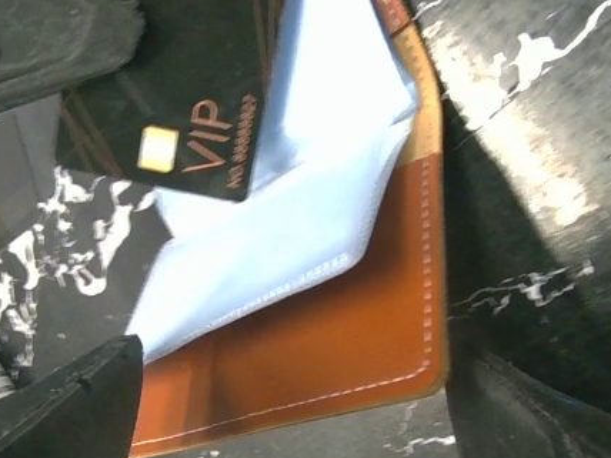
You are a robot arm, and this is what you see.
**point 289,177 vs point 27,139, which is further away**
It's point 27,139.

**how far between point 166,365 and point 43,157**
Roughly 14.7 centimetres in a straight line.

**Verify: point 43,157 has smaller depth from the camera than point 498,398. (yes/no)**
no

**What distance separates point 289,177 from point 27,139?**
I'd say 16.5 centimetres.

**Depth of point 296,154 from the viewer?**
Approximately 17.1 centimetres.

